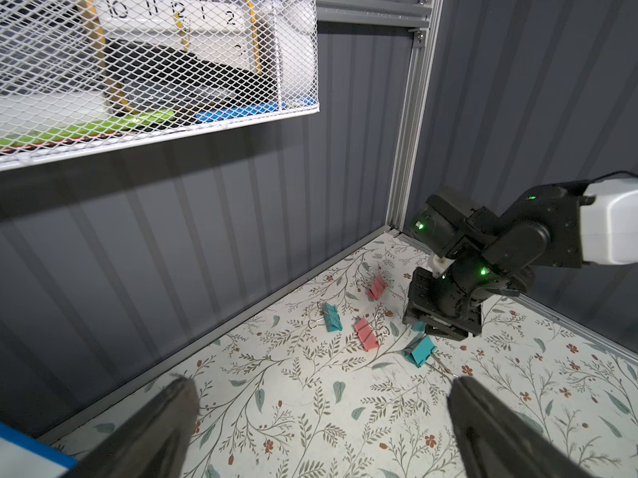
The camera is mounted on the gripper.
As for pixel (280, 414) and pixel (400, 290), the farther away is pixel (400, 290).
Pixel (217, 346) sits 46.7 cm from the camera.
The camera depth at pixel (238, 363) is 44.3 cm.
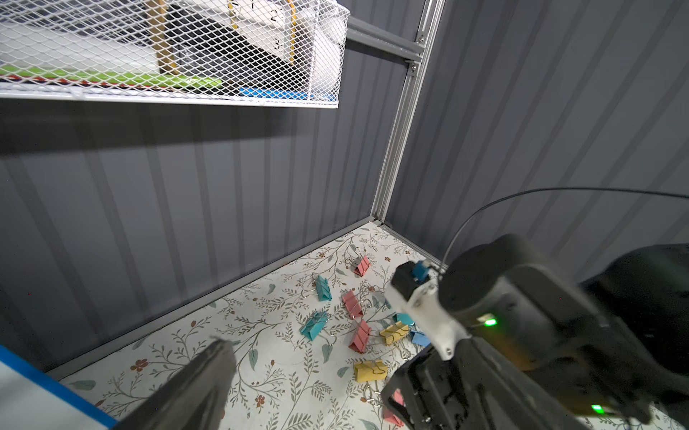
As for pixel (343, 363) and pixel (462, 306), the farther away is pixel (343, 363).
Pixel (511, 286) sits 14.8 cm from the camera.
The camera depth at pixel (278, 356) is 38.9 cm.
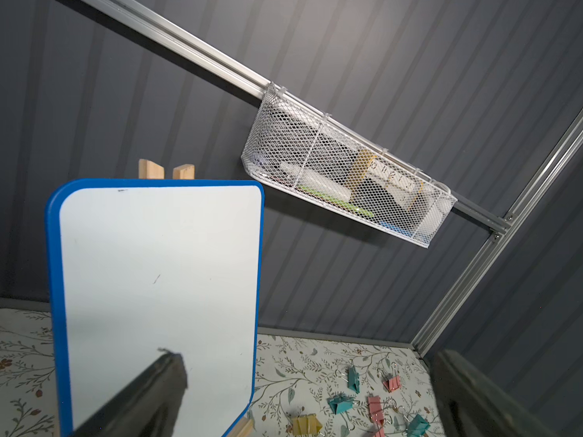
As for pixel (199, 187) and pixel (115, 125), the farther away is pixel (115, 125).
Pixel (543, 18) sits 50.2 cm from the camera.
The camera depth at pixel (467, 182) is 64.1 cm.
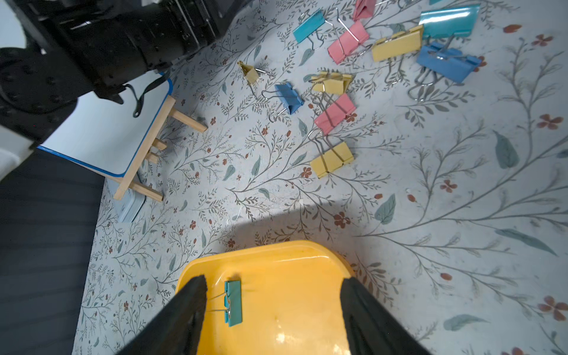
As for pixel (187, 152) and pixel (200, 225), the farther away is pixel (187, 152).
Pixel (289, 112) sits 31.2 cm from the camera.
The camera depth at pixel (59, 281) is 54.4 cm.
